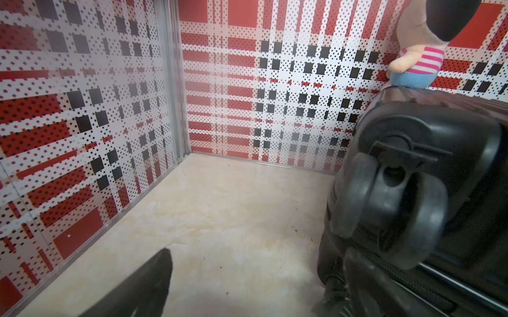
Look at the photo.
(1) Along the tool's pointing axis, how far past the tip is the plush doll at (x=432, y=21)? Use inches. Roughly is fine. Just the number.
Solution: 11
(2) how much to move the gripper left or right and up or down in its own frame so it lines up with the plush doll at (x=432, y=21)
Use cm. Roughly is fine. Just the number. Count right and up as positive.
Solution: 29, 14
